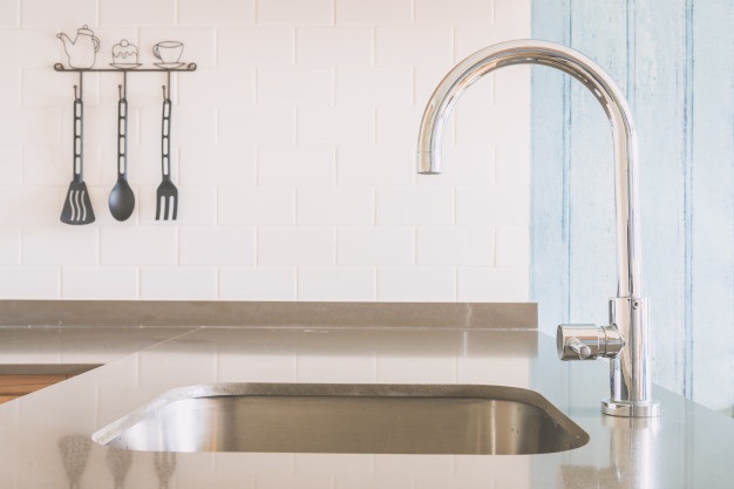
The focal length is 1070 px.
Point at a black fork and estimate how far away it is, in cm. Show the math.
Position in the image: (165, 169)
Endpoints: (164, 87), (167, 219)
Size in pixels = sqrt((167 - 164)^2 + (219 - 87)^2) = 132 px
True size: about 31.8 cm
Depth = focal length * true size / size in pixels = 1070 * 31.8 / 132 = 257.8 cm
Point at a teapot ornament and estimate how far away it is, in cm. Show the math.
Position in the image: (81, 48)
Endpoints: (77, 29), (85, 68)
Size in pixels = sqrt((85 - 77)^2 + (68 - 29)^2) = 40 px
True size: about 9.5 cm
Depth = focal length * true size / size in pixels = 1070 * 9.5 / 40 = 254.1 cm
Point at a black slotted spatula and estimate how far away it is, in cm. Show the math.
Position in the image: (77, 183)
Endpoints: (77, 223), (79, 87)
Size in pixels = sqrt((79 - 77)^2 + (223 - 87)^2) = 136 px
True size: about 32.5 cm
Depth = focal length * true size / size in pixels = 1070 * 32.5 / 136 = 255.7 cm
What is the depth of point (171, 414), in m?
1.809
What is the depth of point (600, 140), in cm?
258.6
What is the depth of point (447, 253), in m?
2.562
